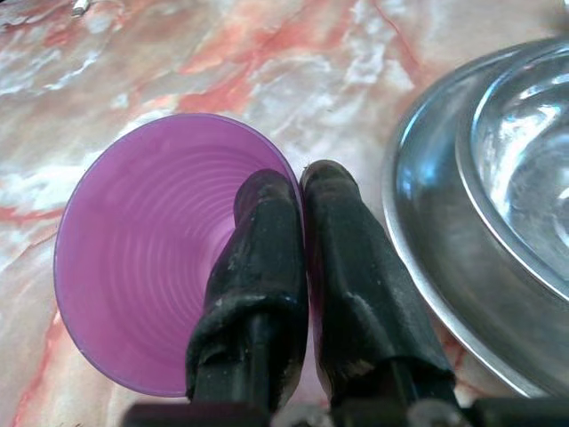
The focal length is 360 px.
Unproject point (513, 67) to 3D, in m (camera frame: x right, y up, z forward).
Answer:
(0.097, 0.059, 0.152)

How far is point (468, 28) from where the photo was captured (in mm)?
257

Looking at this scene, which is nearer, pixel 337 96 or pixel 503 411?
pixel 503 411

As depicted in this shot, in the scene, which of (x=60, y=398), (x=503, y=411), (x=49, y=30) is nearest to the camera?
(x=503, y=411)

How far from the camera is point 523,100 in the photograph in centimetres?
15.5

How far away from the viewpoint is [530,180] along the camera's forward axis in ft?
0.531

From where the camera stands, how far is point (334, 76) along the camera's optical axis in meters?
0.262

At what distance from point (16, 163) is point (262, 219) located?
309 millimetres

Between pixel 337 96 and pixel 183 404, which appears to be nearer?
pixel 183 404

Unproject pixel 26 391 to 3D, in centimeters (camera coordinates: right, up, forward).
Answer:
(-12.3, -8.9, 17.4)

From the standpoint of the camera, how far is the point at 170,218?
0.141 meters

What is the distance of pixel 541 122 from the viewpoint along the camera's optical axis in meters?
0.159

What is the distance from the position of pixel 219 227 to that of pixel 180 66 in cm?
22.1

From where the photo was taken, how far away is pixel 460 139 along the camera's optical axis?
0.141 m

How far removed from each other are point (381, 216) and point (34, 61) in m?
0.422

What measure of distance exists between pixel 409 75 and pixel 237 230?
0.710ft

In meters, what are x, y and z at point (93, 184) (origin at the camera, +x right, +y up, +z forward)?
(-0.060, 0.007, 0.115)

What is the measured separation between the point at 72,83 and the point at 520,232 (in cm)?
38.7

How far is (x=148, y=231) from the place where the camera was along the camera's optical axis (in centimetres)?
13.5

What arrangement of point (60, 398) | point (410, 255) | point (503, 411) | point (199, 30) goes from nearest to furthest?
point (503, 411) < point (410, 255) < point (60, 398) < point (199, 30)

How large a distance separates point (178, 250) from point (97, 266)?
0.034 metres

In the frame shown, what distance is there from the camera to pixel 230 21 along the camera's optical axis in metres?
0.351

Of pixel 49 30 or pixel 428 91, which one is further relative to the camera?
pixel 49 30
